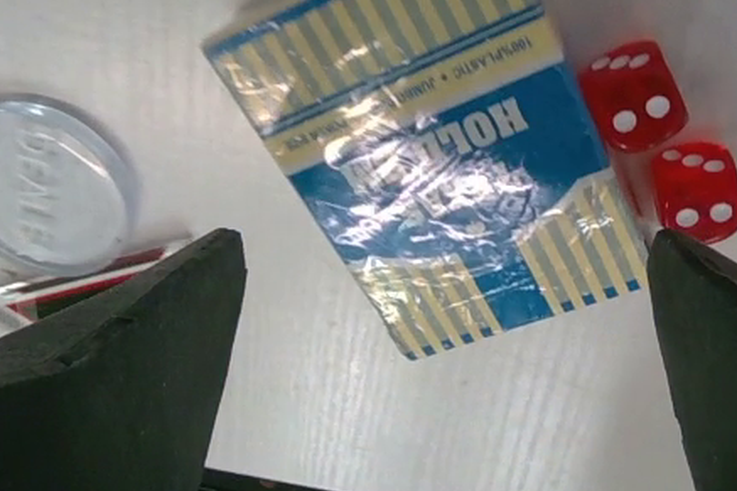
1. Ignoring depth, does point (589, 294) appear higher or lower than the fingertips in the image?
lower
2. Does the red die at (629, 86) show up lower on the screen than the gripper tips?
no
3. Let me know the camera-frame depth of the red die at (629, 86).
14.8 cm
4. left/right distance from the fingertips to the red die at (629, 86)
right by 3.7 cm
